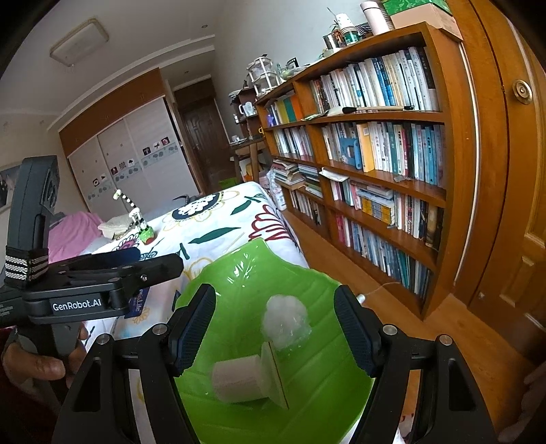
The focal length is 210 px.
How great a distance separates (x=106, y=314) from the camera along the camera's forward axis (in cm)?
8.5

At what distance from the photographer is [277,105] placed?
144.1 cm

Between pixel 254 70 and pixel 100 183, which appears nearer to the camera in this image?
pixel 254 70

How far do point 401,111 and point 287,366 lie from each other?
0.686 m

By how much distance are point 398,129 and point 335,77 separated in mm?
384

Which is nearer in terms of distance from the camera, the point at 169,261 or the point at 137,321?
the point at 169,261

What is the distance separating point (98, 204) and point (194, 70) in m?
3.343

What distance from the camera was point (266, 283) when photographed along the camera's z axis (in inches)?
9.44

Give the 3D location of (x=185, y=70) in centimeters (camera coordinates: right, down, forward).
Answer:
(-178.8, -326.4, 304.3)

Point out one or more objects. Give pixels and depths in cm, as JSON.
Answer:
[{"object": "bright green leaf-shaped dish", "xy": [317, 403], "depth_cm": 11.8}]

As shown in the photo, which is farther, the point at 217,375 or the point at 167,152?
the point at 167,152

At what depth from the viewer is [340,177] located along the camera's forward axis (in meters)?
0.967

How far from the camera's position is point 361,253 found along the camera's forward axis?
118.4cm

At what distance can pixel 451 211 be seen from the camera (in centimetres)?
44.3

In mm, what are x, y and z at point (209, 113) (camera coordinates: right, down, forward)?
(-1671, -3075, 4691)

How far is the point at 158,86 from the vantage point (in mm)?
2597

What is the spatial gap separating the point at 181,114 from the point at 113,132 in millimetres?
2139

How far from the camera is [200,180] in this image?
372.6 centimetres
